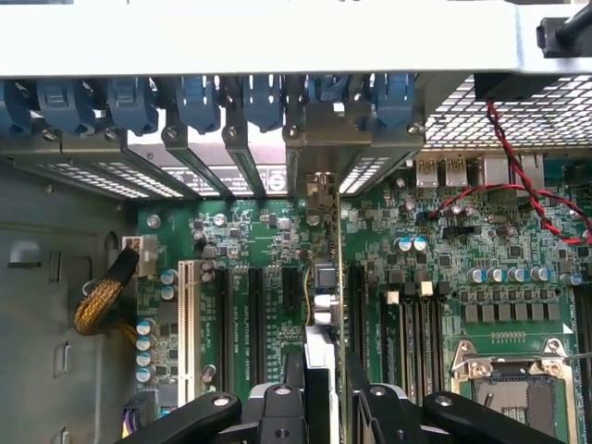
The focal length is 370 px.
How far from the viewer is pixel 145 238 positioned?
20.8 centimetres

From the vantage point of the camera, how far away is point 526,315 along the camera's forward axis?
218mm

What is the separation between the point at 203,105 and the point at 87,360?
14.8 cm

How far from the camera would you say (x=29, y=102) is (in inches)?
4.53

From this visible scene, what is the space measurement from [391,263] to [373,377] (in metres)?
0.071

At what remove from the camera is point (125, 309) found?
0.709 ft

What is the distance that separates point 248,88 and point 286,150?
1.06 inches

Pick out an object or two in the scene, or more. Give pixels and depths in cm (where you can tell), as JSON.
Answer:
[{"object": "gpu", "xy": [325, 306]}, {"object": "motherboard", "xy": [435, 250], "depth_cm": 22.9}, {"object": "blue slot-cover latches", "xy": [199, 98], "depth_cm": 10.8}, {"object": "red-black twisted wire", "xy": [524, 179]}]

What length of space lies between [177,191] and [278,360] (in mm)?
117

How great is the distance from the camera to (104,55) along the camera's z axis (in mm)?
80

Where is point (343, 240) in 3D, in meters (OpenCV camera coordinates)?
(0.030, 0.009, 0.229)

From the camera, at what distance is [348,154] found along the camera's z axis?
0.440 ft

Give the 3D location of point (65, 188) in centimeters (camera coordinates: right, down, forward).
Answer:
(-10.6, -1.8, 16.6)

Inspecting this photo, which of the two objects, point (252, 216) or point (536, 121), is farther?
point (252, 216)

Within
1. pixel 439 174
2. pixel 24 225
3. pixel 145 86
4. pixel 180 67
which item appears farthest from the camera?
pixel 439 174

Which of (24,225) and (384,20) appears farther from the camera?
(24,225)

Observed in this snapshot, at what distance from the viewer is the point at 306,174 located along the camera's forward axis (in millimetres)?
165

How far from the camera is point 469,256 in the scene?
0.751ft
